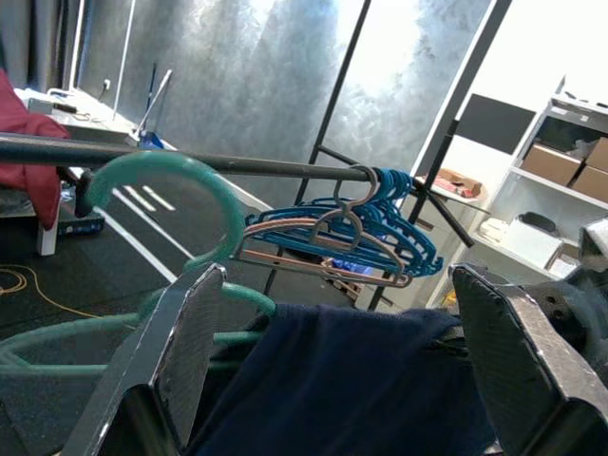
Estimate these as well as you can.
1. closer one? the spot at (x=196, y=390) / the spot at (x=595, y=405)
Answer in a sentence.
The spot at (x=595, y=405) is the nearer one.
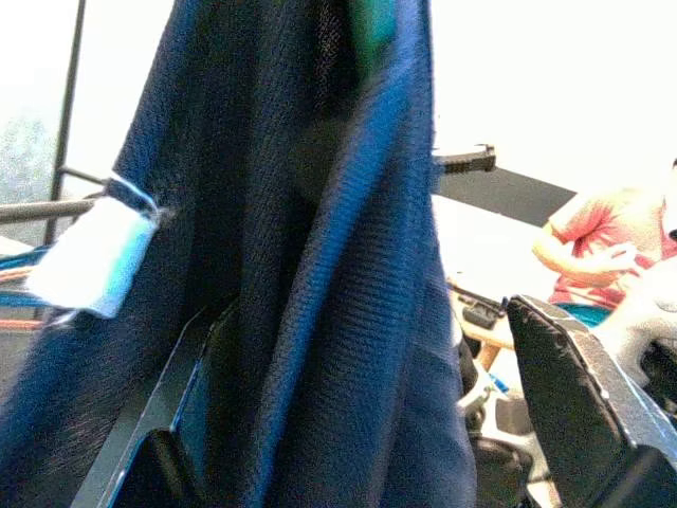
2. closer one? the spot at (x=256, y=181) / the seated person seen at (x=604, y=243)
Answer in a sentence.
The spot at (x=256, y=181) is the nearer one.
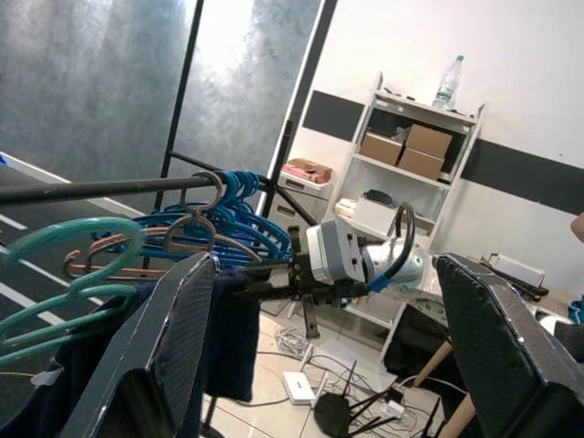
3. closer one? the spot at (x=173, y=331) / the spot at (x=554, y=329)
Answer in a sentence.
The spot at (x=173, y=331) is the nearer one.
